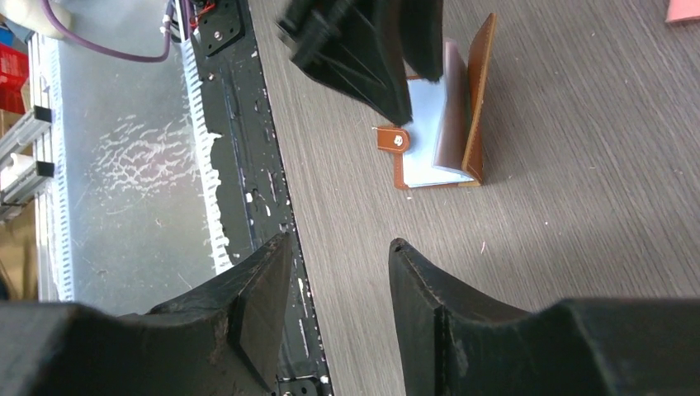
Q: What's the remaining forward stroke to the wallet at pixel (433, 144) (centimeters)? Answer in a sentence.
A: Depth-wise, along the approach, the wallet at pixel (433, 144) lies in front of the fingers by 13.7 centimeters.
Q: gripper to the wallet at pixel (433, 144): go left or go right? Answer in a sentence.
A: Compared with the jaws, the wallet at pixel (433, 144) is off to the right.
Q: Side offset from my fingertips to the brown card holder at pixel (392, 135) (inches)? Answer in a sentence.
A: Taken left-right from the claw, the brown card holder at pixel (392, 135) is located 1.7 inches to the right.
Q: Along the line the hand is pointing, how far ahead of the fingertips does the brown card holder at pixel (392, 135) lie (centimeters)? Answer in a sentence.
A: To be level with the brown card holder at pixel (392, 135), the gripper must still advance 15.4 centimeters.
